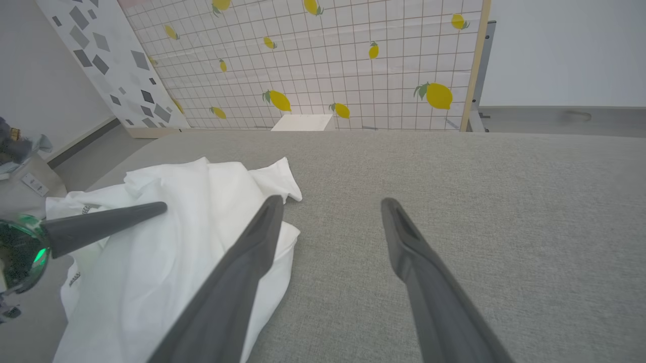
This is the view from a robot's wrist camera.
Say the depth of pixel x=539, y=142.
(A) 32.4 centimeters
(B) 70.0 centimeters
(C) 325.7 centimeters
(D) 151.0 centimeters
Answer: (A) 32.4 centimeters
delta depth pixel x=341, y=83 vs pixel x=505, y=298?
(A) 69.5 centimeters
(B) 146.8 centimeters
(C) 32.9 centimeters
(D) 310.1 centimeters
Answer: (A) 69.5 centimeters
In this picture, how far from the camera is pixel x=504, y=203?
(A) 49.3 centimeters
(B) 25.1 centimeters
(C) 96.7 centimeters
Answer: (B) 25.1 centimeters
